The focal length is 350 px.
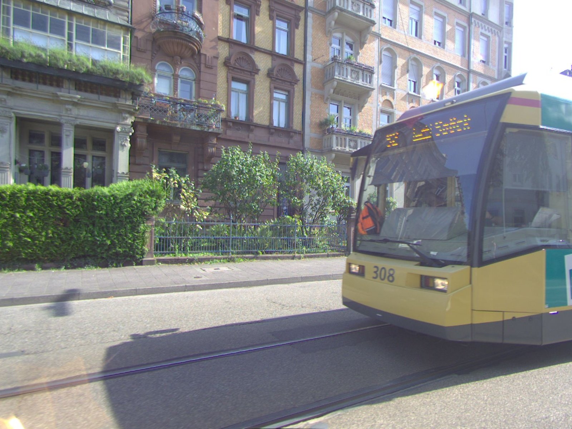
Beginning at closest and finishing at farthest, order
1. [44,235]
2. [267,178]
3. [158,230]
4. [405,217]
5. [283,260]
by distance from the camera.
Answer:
[405,217]
[44,235]
[158,230]
[283,260]
[267,178]

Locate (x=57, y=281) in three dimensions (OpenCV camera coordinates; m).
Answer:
(-4.77, 1.33, 7.28)

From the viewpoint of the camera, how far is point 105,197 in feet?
29.5

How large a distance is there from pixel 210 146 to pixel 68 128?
222 inches

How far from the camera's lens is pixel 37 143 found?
13.3m

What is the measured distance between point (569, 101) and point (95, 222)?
380 inches

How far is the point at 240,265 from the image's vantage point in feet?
33.4

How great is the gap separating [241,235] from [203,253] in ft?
4.37

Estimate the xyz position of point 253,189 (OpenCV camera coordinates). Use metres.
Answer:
(-1.33, -0.98, 14.48)

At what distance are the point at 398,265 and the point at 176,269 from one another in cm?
638

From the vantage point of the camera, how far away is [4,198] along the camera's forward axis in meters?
8.04

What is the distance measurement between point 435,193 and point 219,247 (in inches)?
267

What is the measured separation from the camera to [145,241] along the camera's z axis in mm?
9592

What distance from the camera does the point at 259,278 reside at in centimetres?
858

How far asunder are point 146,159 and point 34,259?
25.2ft

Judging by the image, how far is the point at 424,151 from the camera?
5.27 m

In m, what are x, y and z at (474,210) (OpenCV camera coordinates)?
(2.92, -0.06, 5.48)

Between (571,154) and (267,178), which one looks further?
(267,178)

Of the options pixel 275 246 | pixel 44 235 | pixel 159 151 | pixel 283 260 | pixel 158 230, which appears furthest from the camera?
pixel 159 151

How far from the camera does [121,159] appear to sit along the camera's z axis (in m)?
13.0

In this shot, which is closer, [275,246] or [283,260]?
[283,260]

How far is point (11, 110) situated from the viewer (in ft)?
37.2

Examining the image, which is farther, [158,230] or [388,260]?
[158,230]
